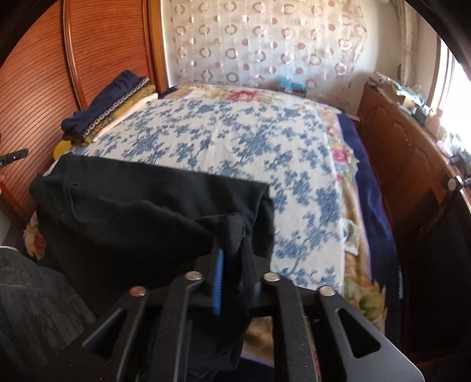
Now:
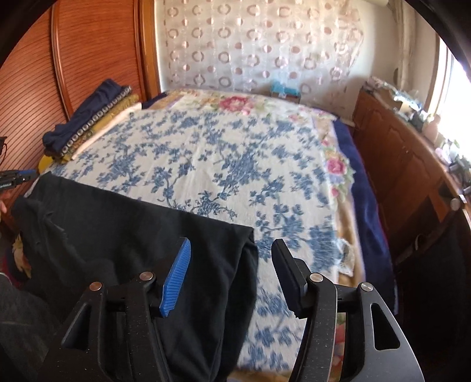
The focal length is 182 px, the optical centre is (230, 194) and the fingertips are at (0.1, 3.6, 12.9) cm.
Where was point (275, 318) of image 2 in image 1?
[292, 260]
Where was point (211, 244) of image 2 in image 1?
[234, 195]
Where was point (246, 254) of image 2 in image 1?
[264, 205]
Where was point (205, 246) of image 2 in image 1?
[229, 198]
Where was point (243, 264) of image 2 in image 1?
[262, 212]
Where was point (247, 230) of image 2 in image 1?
[264, 185]
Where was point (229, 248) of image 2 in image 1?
[249, 199]
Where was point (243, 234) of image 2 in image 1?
[261, 188]
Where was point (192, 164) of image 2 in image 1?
[212, 140]
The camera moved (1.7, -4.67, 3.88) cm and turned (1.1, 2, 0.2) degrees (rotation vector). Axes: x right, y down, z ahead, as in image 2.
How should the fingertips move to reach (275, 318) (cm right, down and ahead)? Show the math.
In image 1: (292, 260)
Lens distortion: too large to triangulate
Estimated depth ≈ 14.5 cm
Right of the camera ≈ 4.5 cm
Down from the camera ≈ 12.2 cm
From the fingertips = (right, down, depth) − fingertips = (4.5, 12.2, 14.5) − (0.1, 3.6, 12.9) = (4.4, 8.6, 1.6) cm
If I closed now, would that point be between the fingertips? no
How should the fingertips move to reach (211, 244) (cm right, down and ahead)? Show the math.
In image 1: (234, 195)
Lens distortion: small
Without the rotation = (234, 195) rotated by (-1.1, -2, -0.2) degrees = (228, 198)
Parallax in y = 198 − 244 = -46 px
Pixels from centre = 198 − 194 = 4 px
Depth = (focal length × move down − pixels from centre × move ahead) ÷ parallax = (182 × (-4.67) − 4 × 3.88) ÷ (-46) = (-849.94 − 15.52) ÷ (-46) = -865.46 ÷ (-46) = 18.8 cm
Right of the camera = (x − centre x) × depth ÷ focal length = (211 − 230) × 18.8 ÷ 182 = -2.0 cm
Down from the camera = (y − centre y) × depth ÷ focal length = (244 − 194) × 18.8 ÷ 182 = 5.2 cm
From the fingertips = (right, down, depth) − fingertips = (-2.0, 5.2, 18.8) − (0.1, 3.6, 12.9) = (-2.1, 1.6, 5.9) cm
If I closed now, would that point be between the fingertips? no
